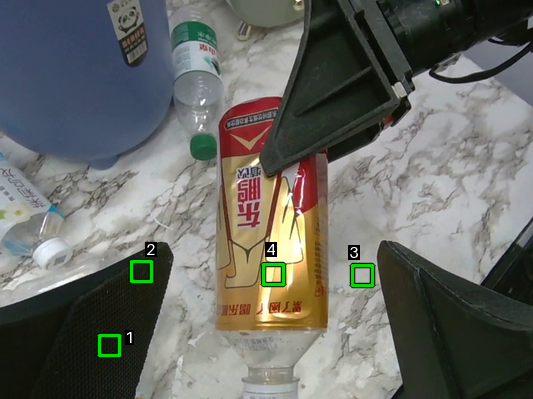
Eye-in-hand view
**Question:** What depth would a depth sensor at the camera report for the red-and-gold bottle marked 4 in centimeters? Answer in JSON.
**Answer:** {"value_cm": 18.8}

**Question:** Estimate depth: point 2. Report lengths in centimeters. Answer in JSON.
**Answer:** {"value_cm": 12.2}

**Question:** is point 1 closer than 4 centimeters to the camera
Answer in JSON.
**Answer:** {"value": false}

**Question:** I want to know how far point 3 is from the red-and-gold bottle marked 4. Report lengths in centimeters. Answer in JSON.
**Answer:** {"value_cm": 25.2}

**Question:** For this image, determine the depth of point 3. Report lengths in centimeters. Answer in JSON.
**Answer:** {"value_cm": 41.1}

